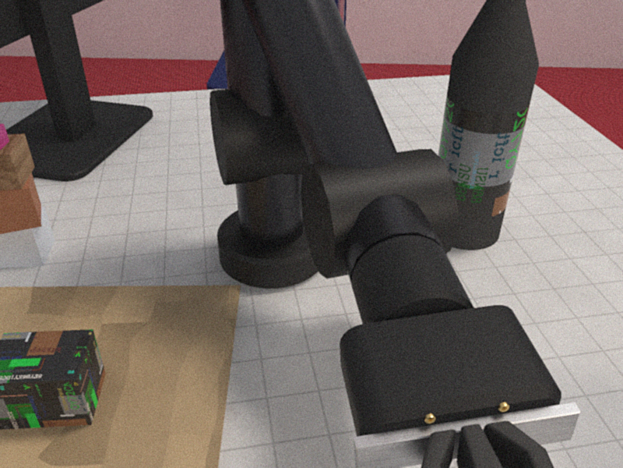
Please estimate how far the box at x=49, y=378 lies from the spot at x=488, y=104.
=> 0.412 m
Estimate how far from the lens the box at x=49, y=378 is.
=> 0.396 m
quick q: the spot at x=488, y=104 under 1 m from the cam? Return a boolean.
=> True
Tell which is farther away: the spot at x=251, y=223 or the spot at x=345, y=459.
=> The spot at x=251, y=223
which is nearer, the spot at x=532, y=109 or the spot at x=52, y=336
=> The spot at x=52, y=336
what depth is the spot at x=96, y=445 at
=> 0.411 m
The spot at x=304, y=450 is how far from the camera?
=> 0.412 m
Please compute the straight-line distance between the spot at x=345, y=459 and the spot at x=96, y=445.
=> 0.174 m
